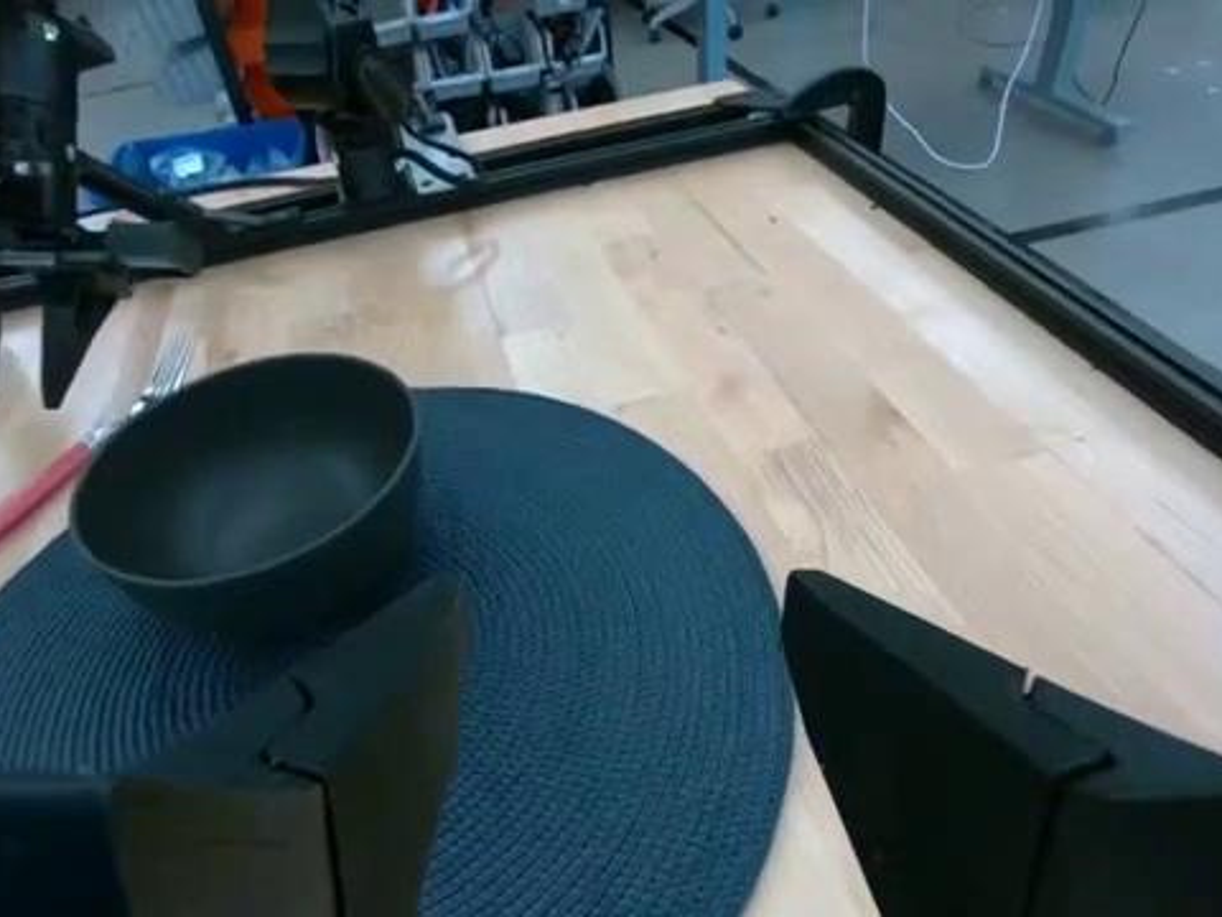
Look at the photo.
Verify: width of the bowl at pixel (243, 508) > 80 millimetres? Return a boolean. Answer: true
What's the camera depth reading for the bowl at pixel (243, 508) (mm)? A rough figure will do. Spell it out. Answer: four hundred three millimetres
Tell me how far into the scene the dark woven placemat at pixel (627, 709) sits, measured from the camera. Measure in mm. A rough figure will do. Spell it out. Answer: three hundred seventeen millimetres
